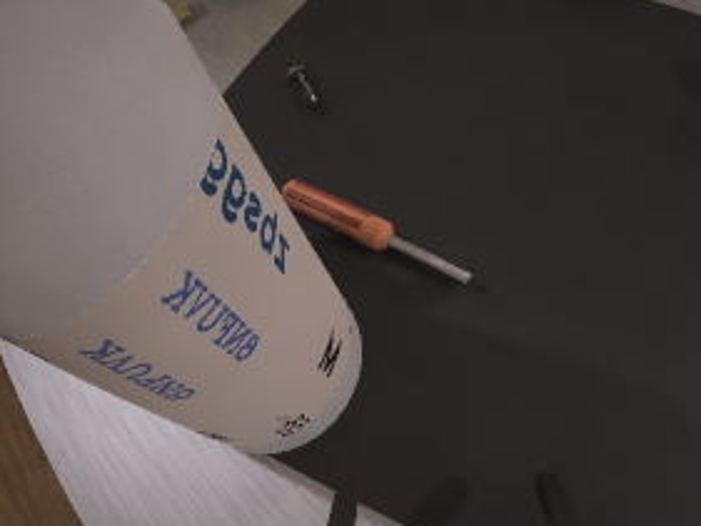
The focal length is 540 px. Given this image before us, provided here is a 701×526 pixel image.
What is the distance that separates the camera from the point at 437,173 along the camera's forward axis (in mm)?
210

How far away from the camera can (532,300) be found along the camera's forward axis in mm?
175

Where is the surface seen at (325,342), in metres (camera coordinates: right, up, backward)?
(-0.007, -0.022, -0.146)

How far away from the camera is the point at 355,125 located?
0.769ft

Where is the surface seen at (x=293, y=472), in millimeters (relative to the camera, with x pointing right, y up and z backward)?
(-20, -68, -167)

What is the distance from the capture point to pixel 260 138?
246mm

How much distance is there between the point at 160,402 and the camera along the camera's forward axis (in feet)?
0.381

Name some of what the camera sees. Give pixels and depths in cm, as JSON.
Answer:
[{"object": "bottle", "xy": [63, 163], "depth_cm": 6.5}, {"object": "screwdriver", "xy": [357, 225], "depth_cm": 19.3}]

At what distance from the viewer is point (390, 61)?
25.2cm

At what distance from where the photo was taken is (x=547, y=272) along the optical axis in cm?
17.8

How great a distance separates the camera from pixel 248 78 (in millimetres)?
273

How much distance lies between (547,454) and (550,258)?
0.069 metres
